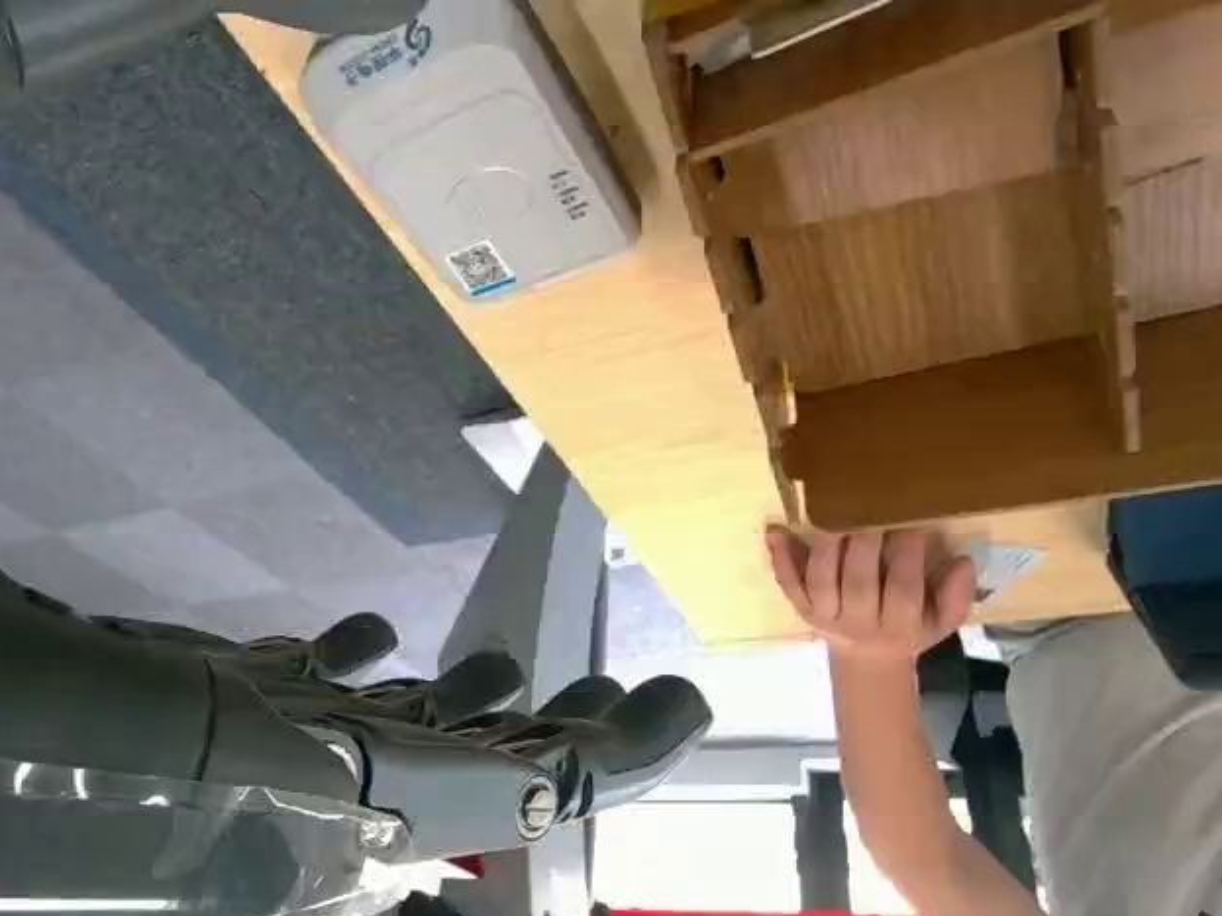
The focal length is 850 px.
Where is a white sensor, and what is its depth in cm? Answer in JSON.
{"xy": [477, 138], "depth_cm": 30.3}
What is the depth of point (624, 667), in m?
2.781
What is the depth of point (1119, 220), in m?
0.218
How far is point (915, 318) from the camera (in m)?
0.293
